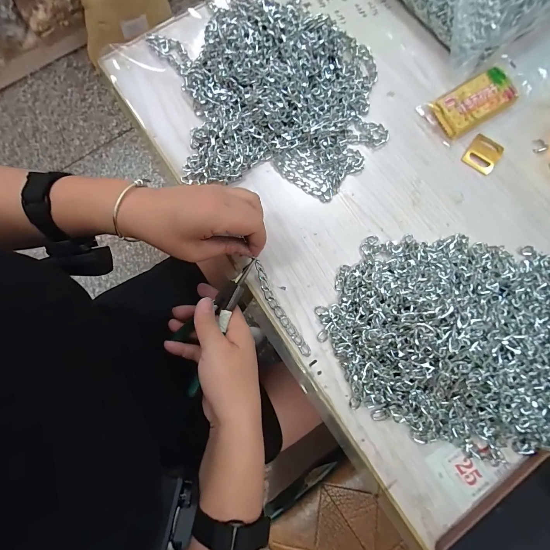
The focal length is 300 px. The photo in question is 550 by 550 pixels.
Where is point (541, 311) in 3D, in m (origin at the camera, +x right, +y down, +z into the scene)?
(0.278, 0.039, 0.311)

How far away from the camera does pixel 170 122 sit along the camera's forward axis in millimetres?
387

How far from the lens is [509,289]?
316 mm

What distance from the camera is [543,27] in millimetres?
405

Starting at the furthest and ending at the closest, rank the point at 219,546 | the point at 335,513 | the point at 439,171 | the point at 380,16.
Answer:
the point at 335,513 > the point at 380,16 > the point at 439,171 > the point at 219,546

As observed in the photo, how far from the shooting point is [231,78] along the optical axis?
1.178ft

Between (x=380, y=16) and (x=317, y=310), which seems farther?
(x=380, y=16)

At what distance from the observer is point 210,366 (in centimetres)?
27.0

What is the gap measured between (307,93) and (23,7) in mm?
1508

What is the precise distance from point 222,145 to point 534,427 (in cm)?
45.0

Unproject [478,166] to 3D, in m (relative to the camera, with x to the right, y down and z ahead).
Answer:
(0.255, -0.135, 0.373)

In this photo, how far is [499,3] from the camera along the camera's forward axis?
0.359 m

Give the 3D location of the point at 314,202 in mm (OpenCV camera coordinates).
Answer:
(48, -89, 366)

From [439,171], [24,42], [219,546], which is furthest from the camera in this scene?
[24,42]

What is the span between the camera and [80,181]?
0.293m

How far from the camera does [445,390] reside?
0.294m

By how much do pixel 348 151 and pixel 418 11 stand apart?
0.729 ft

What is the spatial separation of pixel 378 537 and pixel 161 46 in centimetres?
95.5

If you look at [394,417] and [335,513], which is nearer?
[394,417]

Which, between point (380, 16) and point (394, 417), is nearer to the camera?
point (394, 417)

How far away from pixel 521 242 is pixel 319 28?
0.353m

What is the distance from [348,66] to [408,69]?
0.280 feet

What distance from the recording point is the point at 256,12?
1.141ft
